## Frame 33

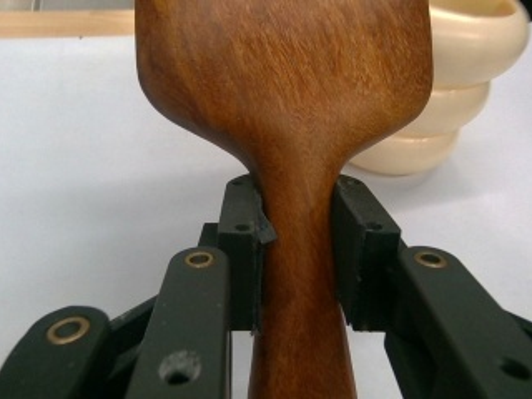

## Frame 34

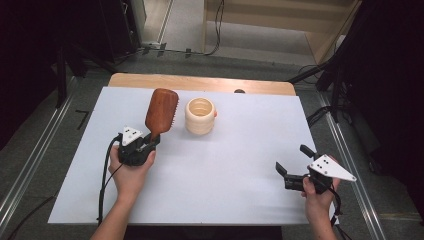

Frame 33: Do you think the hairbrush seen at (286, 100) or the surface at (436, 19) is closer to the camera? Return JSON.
{"answer": "hairbrush seen at (286, 100)"}
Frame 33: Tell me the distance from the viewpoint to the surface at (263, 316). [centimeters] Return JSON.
{"answer_cm": 8.1}
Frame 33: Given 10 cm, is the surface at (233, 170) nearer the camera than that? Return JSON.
{"answer": false}
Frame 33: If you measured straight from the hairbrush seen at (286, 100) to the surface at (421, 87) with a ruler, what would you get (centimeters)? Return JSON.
{"answer_cm": 3.5}
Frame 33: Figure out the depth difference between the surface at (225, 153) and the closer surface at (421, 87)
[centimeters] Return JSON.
{"answer_cm": 14.1}
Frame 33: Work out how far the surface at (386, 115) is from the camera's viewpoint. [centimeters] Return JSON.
{"answer_cm": 8.7}
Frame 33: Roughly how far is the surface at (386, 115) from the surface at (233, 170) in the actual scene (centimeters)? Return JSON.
{"answer_cm": 14.4}
